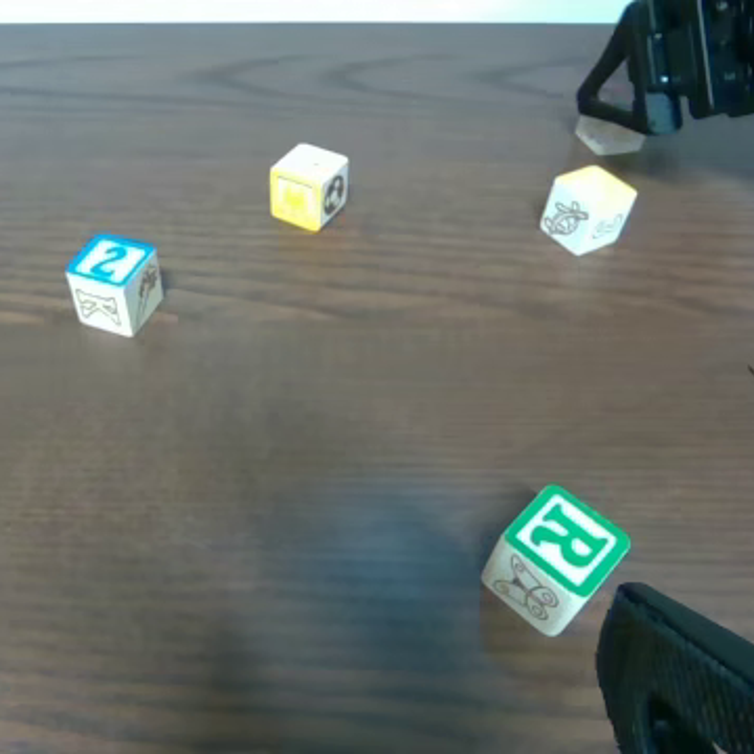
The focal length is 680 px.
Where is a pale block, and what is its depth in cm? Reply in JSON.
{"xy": [114, 273], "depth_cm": 28.6}
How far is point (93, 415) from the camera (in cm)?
27.6
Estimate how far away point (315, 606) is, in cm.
22.4
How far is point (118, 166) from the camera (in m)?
0.40
